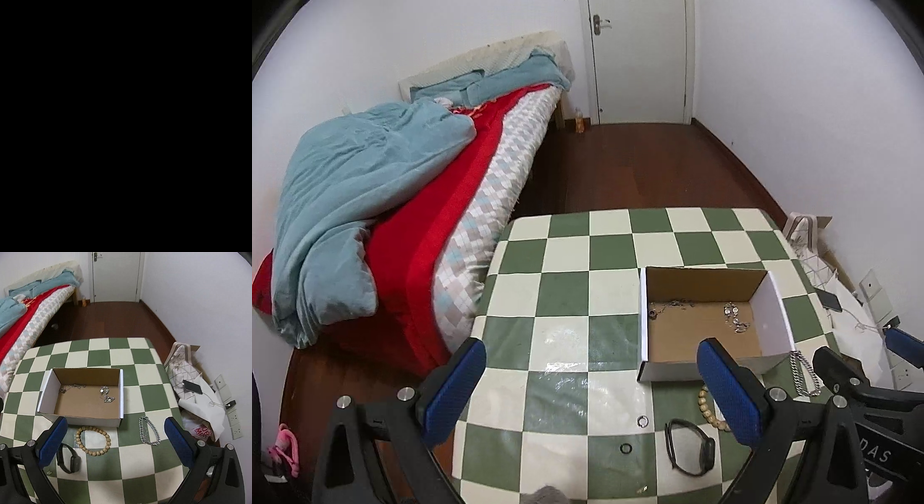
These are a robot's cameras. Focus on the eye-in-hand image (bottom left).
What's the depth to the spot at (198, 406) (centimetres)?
55.0 cm
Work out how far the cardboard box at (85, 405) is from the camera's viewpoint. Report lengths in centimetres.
28.7 cm
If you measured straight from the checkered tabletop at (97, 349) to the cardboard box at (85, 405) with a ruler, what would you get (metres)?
0.217 m
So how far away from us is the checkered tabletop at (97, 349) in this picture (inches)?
16.4 in
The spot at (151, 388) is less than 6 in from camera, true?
no
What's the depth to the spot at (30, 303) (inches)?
33.5 in
